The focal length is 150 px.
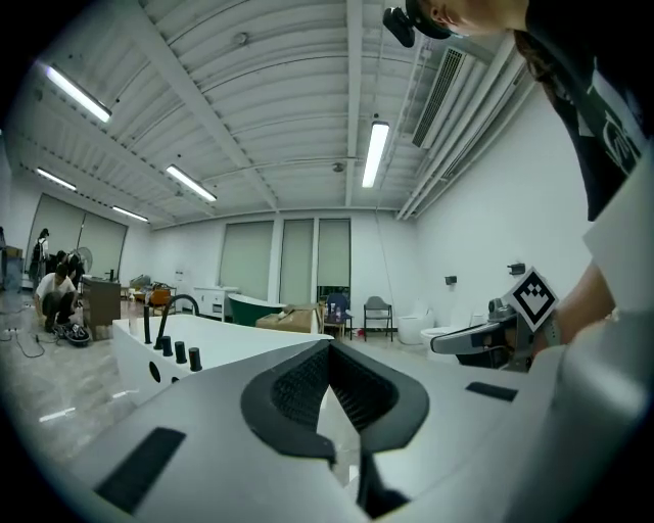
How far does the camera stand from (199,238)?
12.475ft

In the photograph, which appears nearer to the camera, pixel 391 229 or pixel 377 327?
pixel 377 327

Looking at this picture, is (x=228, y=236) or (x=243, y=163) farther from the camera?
(x=228, y=236)

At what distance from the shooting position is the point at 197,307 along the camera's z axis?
28.13 inches

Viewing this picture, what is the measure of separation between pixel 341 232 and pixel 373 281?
136.4cm

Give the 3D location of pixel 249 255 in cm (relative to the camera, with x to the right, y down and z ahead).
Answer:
(-194.5, -19.8, 370.0)

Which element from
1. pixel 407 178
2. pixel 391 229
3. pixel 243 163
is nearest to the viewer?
pixel 243 163

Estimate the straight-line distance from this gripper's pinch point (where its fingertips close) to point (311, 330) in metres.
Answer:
1.843

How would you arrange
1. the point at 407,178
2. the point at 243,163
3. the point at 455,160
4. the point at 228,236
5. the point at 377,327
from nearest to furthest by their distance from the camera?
the point at 455,160, the point at 243,163, the point at 407,178, the point at 377,327, the point at 228,236

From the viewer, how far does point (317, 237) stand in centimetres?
360.6

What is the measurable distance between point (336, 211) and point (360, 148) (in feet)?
5.596

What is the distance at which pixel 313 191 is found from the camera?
3.157 m

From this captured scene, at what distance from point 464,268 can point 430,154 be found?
1.682 meters

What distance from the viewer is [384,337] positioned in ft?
8.835

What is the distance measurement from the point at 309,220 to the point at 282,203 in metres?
0.763

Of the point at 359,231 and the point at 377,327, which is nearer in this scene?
the point at 377,327

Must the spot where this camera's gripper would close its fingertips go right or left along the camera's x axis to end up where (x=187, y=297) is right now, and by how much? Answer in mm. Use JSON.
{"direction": "left", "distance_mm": 763}

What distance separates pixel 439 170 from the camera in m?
1.754

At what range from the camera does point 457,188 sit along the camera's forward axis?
183.8cm

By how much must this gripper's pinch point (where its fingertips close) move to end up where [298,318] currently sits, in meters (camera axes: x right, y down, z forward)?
(-0.347, 0.625, 1.731)

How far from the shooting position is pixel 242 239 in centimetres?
379.0

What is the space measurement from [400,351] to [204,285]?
15.333 feet

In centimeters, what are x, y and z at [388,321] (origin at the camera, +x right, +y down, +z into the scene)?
(129.8, 119.9, 296.8)

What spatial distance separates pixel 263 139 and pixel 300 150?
1.952 feet

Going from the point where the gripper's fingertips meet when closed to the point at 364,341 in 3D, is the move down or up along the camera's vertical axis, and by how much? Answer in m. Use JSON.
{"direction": "down", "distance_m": 1.321}

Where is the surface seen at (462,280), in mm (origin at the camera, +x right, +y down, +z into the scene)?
(2029, 250, 1859)

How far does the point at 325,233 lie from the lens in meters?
3.669
